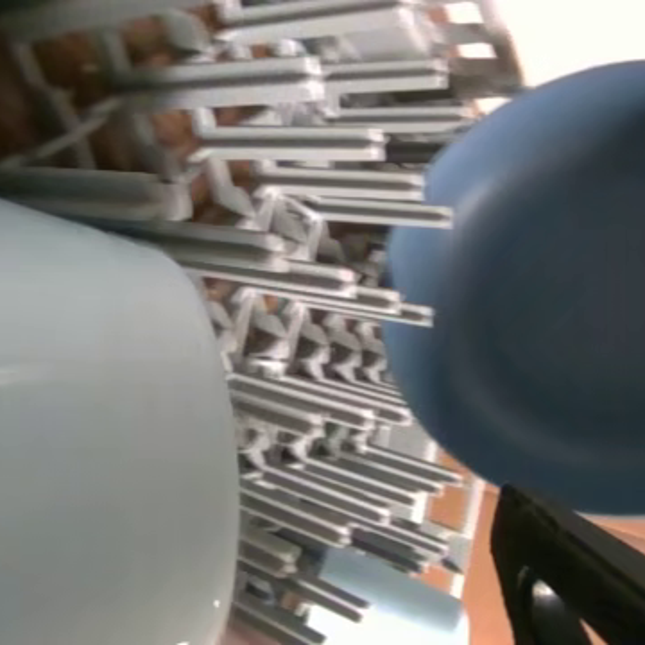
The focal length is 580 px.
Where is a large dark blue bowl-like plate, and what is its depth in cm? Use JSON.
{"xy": [610, 375], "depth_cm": 27.9}
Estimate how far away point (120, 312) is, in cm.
10.0
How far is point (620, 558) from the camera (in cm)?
7.0
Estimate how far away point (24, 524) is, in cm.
7.9
